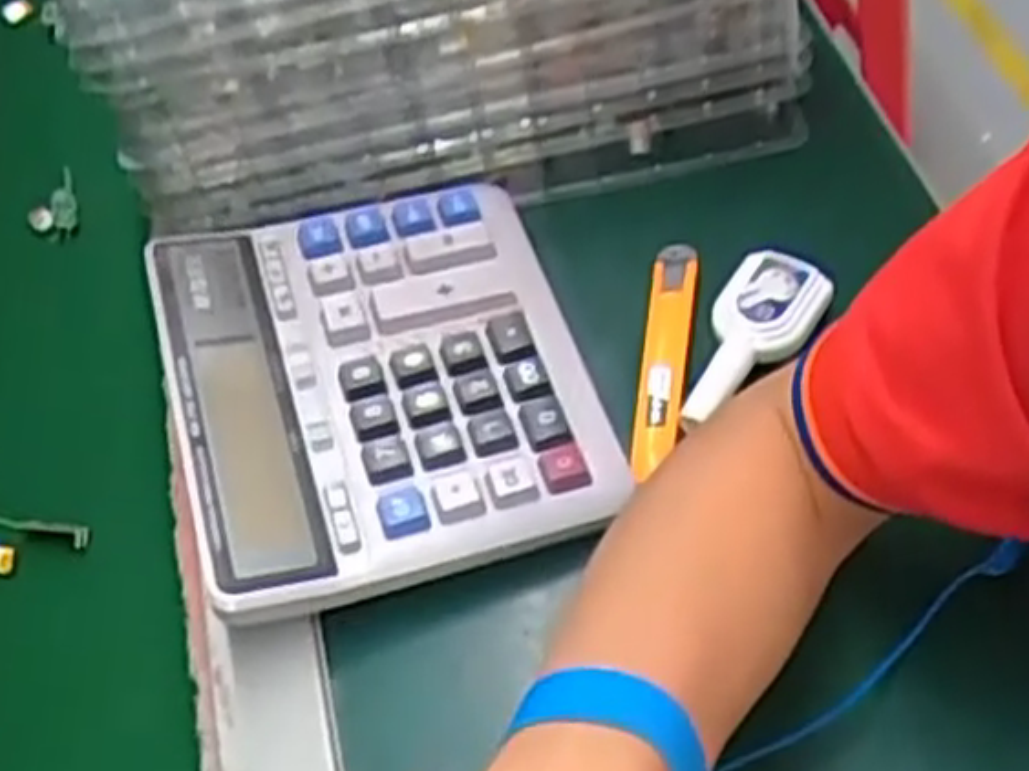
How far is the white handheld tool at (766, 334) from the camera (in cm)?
54.0
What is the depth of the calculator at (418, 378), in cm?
53.3
